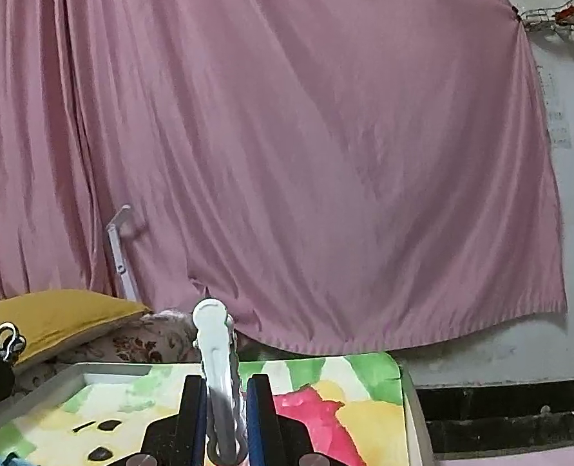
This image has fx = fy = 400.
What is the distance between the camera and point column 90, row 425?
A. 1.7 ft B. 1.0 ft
B
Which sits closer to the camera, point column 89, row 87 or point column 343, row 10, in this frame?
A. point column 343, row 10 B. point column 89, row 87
A
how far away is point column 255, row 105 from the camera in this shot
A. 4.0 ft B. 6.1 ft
A
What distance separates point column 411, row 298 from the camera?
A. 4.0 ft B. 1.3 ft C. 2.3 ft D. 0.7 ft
A
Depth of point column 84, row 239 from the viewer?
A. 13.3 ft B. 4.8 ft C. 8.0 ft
B
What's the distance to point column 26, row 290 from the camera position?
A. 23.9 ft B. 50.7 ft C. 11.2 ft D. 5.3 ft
D
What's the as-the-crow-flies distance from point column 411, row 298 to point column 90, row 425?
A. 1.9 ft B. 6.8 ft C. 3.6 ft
C
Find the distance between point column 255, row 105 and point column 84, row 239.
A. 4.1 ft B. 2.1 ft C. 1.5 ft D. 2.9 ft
D
